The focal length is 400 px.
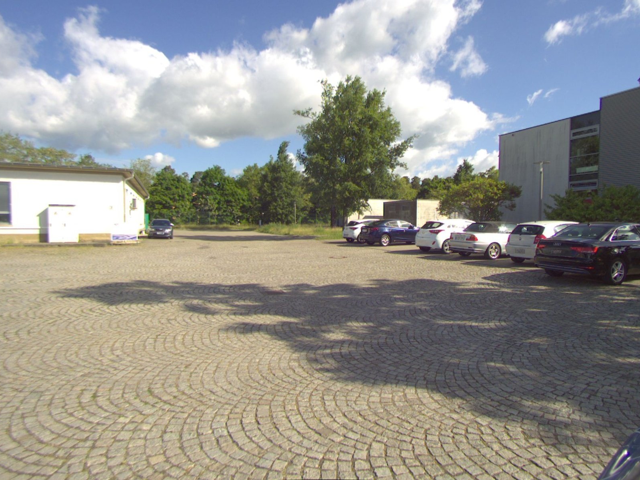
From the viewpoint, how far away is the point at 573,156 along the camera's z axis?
1015 inches

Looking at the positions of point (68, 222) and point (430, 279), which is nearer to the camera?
point (430, 279)

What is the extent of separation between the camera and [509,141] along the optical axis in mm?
30627

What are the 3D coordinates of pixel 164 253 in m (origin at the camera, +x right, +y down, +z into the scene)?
(-7.05, 0.60, 18.19)

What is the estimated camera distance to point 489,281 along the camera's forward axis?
10.0m

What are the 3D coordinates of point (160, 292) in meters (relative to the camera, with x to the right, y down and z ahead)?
(-3.60, 1.13, 9.05)

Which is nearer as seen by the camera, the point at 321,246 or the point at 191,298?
the point at 191,298

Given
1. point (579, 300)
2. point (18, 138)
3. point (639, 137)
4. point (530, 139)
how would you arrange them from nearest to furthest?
point (579, 300) < point (639, 137) < point (530, 139) < point (18, 138)

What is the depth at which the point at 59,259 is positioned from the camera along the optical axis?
1533 cm

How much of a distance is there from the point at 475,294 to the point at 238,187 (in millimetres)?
70722

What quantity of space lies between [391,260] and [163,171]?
66440 millimetres

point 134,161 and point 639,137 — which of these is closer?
point 639,137

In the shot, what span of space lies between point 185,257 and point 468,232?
11.5 metres

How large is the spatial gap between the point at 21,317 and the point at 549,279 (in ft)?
36.8

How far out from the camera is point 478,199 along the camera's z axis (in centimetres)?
2366

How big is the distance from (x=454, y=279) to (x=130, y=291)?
8.01 metres

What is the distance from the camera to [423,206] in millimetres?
51117

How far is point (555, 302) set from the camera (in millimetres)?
7493

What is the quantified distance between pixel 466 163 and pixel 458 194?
53718 millimetres

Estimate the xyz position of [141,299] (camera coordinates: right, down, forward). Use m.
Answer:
(-3.61, 1.15, 8.12)

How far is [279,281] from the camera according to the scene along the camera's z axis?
10.8m

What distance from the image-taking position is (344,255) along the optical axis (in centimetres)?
1697

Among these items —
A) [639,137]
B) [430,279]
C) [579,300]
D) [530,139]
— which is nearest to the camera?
[579,300]
